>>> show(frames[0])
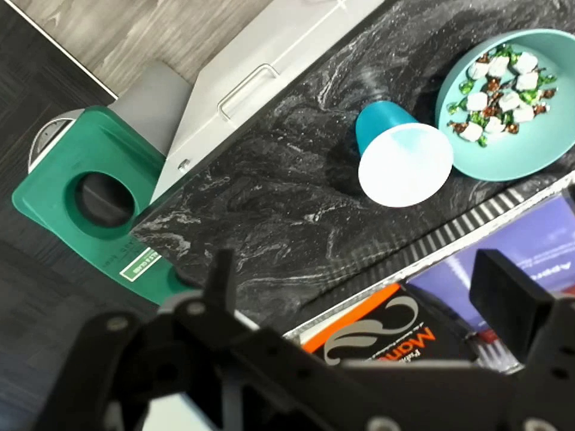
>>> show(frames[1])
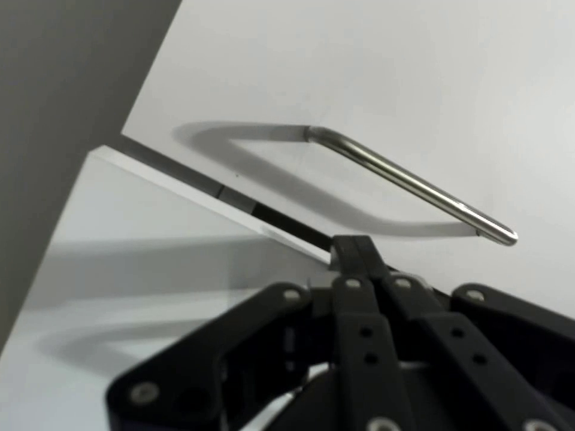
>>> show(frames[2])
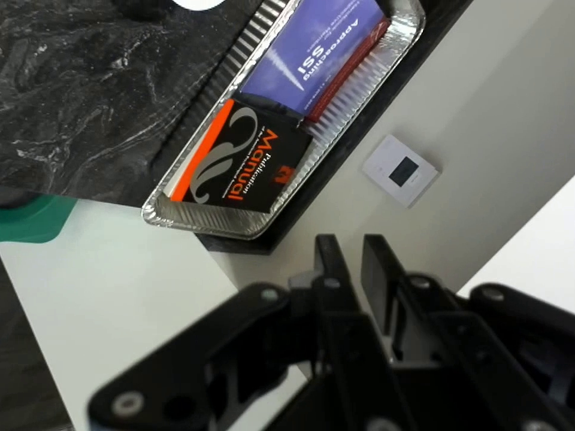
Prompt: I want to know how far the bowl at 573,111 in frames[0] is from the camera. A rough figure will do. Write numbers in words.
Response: fifty-three centimetres

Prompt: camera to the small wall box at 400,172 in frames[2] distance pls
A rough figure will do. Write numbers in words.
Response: eighty centimetres

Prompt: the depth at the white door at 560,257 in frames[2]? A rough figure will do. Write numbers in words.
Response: forty-one centimetres

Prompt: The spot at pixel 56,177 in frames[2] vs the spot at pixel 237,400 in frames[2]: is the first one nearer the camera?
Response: no

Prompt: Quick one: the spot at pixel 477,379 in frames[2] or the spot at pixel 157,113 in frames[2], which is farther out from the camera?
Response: the spot at pixel 157,113 in frames[2]

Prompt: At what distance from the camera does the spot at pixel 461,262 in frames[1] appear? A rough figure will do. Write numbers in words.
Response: twenty-four centimetres

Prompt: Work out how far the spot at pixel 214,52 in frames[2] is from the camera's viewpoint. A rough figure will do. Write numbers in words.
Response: sixty-five centimetres

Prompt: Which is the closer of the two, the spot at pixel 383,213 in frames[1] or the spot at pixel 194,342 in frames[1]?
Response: the spot at pixel 194,342 in frames[1]

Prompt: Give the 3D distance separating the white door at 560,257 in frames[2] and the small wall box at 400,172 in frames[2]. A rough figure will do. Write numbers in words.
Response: forty-one centimetres

